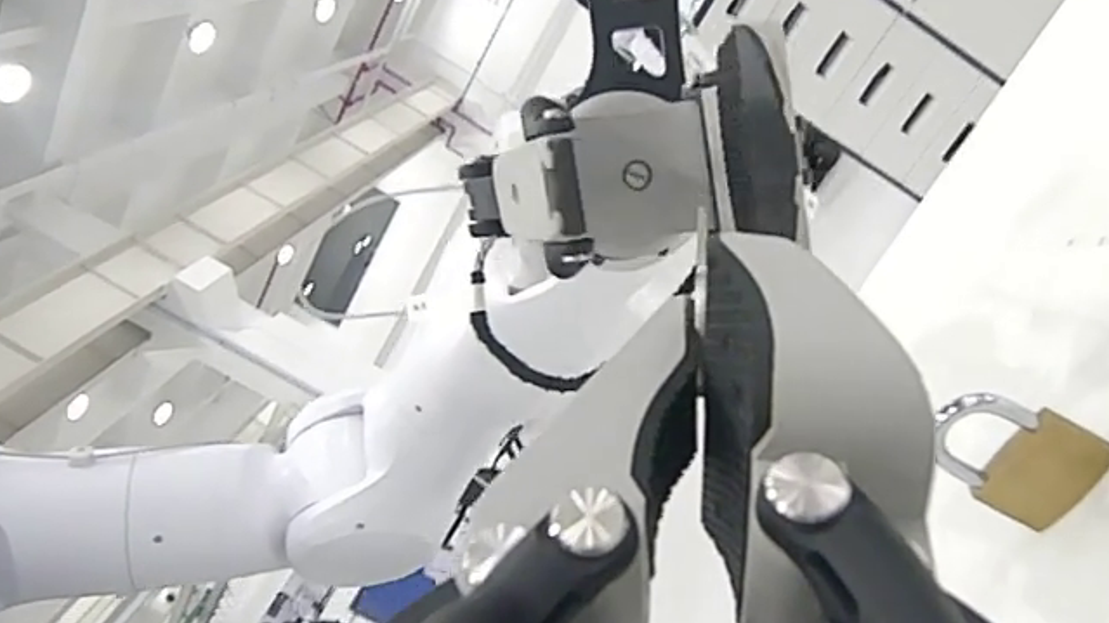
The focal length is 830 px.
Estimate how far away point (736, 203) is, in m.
0.237
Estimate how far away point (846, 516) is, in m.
0.085
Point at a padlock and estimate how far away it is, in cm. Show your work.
Location: (1049, 465)
Endpoints: (989, 506), (1039, 412)
Size in the image = √((1039 − 989)² + (506 − 412)²) = 106 px
Physical size ≈ 4.1 cm
Depth = focal length × physical size ÷ size in the image = 830 × 4.1 ÷ 106 = 32.1 cm
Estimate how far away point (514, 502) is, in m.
0.097
